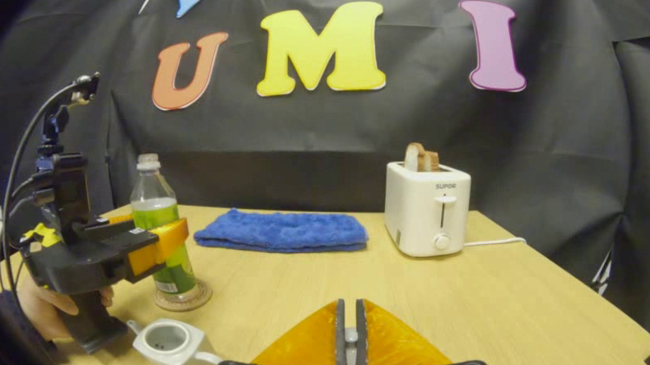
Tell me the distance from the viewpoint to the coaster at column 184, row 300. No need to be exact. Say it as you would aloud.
twenty-eight centimetres
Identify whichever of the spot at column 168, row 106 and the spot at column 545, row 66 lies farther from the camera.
the spot at column 168, row 106
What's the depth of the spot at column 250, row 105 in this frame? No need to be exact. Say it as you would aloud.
sixty-eight centimetres
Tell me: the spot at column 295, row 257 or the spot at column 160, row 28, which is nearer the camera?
the spot at column 295, row 257
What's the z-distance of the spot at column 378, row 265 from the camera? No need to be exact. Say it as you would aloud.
forty-one centimetres
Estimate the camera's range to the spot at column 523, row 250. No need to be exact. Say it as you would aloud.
thirty-eight centimetres
